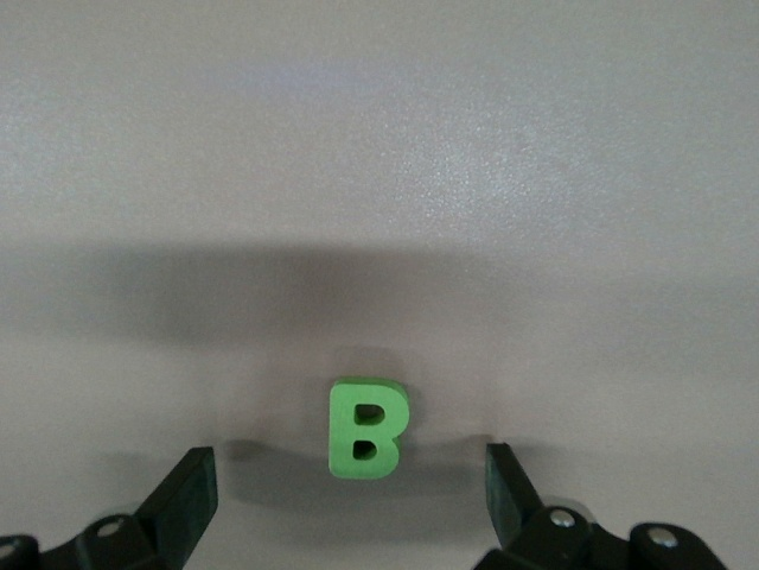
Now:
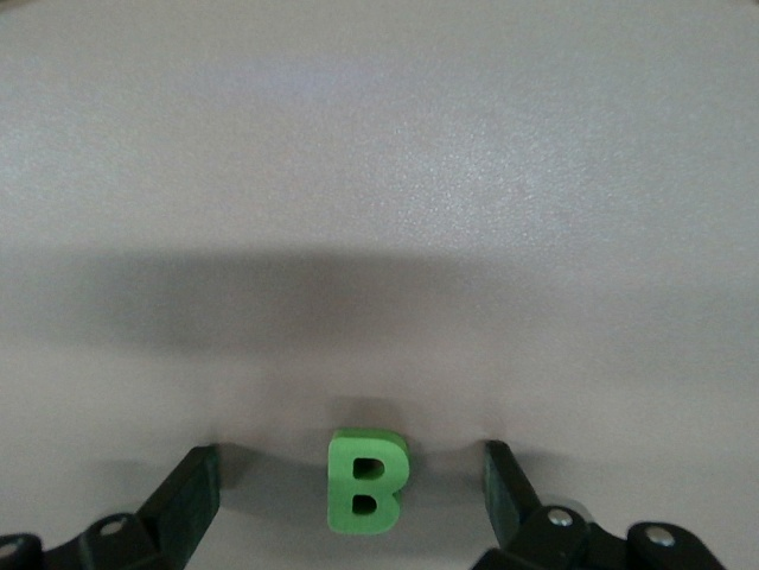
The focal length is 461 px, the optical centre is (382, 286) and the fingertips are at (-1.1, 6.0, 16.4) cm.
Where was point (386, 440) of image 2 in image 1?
[386, 386]
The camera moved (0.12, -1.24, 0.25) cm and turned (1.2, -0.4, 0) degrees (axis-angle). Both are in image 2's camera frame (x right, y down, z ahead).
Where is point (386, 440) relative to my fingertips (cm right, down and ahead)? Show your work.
Match in image 1: (386, 386)
Lens distortion: small
Without the rotation = (386, 386) rotated by (-1.2, 0.4, 0) degrees = (389, 396)
Parallax in y = 396 - 440 = -44 px
Pixels from centre = 396 - 286 = 110 px
Depth = (focal length * move down - pixels from centre * move ahead) / parallax = (461 * (-1.24) - 110 * 0.25) / (-44) = (-571.64 - 27.5) / (-44) = -599.14 / (-44) = 13.6 cm
Right of the camera = (x - centre x) * depth / focal length = (386 - 382) * 13.6 / 461 = 0.1 cm
Down from the camera = (y - centre y) * depth / focal length = (440 - 286) * 13.6 / 461 = 4.5 cm
Offset = (right, down, depth) - fingertips = (0.1, 4.5, 13.6) - (-1.1, 6.0, 16.4) = (1.2, -1.5, -2.8) cm
Would the fingertips close on that exact spot? maybe
